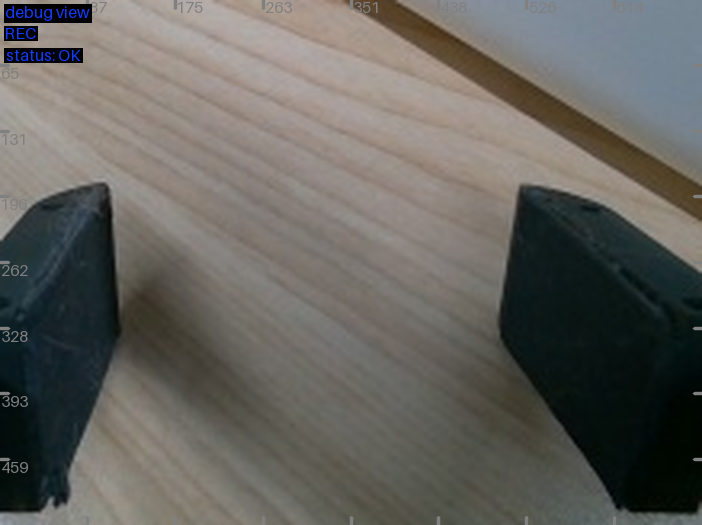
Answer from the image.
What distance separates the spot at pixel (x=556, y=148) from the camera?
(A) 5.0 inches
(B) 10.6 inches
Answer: (A)
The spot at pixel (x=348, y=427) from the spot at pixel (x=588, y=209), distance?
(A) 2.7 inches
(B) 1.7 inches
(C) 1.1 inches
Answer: (B)
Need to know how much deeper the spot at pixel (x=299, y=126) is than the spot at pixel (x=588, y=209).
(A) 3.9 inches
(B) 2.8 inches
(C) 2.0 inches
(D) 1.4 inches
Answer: (D)
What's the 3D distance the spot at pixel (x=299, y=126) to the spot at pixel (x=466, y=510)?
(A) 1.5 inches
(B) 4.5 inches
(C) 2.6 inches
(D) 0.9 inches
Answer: (C)
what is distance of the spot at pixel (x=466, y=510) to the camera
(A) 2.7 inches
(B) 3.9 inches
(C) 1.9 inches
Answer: (B)
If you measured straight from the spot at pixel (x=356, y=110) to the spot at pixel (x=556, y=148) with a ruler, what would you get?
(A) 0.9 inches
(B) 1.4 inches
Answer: (B)
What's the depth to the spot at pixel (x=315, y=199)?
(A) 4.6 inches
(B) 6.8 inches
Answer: (A)
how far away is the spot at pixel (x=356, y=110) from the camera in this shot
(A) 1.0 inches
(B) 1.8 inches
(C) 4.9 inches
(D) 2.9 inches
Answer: (C)
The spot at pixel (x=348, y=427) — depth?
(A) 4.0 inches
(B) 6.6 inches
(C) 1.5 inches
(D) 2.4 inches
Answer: (A)
